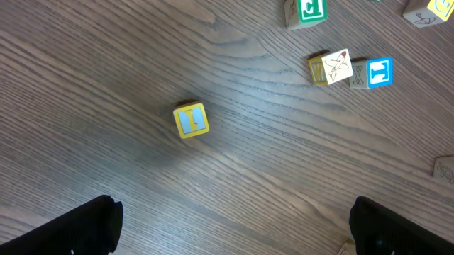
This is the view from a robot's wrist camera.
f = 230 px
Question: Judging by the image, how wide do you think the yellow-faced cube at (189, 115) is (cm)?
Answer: The span of the yellow-faced cube at (189, 115) from edge to edge is 2.9 cm.

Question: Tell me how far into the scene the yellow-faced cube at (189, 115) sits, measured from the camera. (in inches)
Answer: The camera is separated from the yellow-faced cube at (189, 115) by 8.8 in.

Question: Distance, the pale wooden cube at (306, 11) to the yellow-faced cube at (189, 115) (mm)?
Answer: The yellow-faced cube at (189, 115) lies at a distance from the pale wooden cube at (306, 11) of about 152 mm.

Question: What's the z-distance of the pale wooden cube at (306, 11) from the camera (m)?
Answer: The pale wooden cube at (306, 11) has a depth from the camera of 0.222 m.

